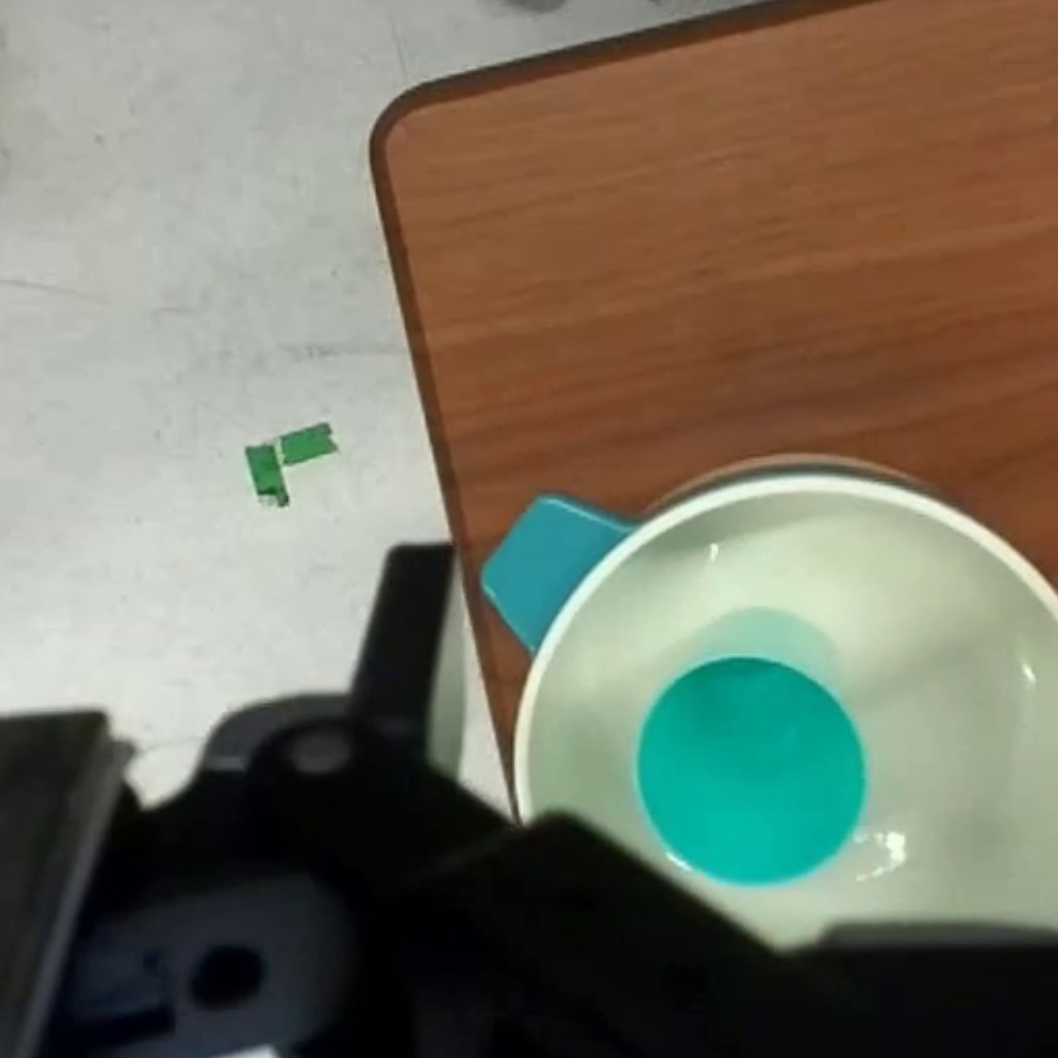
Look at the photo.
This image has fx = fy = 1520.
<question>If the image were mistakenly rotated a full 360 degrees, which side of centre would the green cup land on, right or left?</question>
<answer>Right.</answer>
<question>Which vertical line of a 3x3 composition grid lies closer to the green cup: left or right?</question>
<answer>Right.</answer>
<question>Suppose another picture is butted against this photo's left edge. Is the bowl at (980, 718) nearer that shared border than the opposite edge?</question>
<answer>No.</answer>
